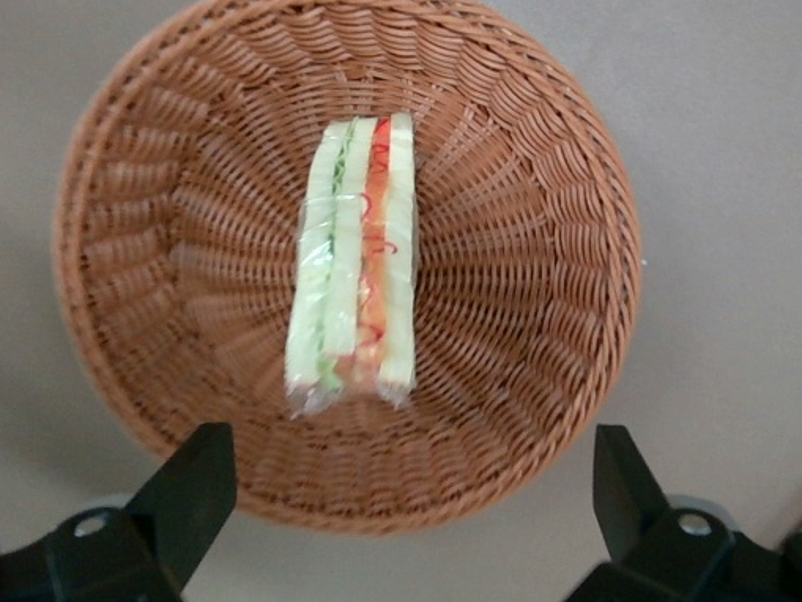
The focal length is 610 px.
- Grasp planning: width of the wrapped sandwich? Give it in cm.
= 4.8
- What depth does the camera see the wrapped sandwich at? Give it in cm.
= 23.7
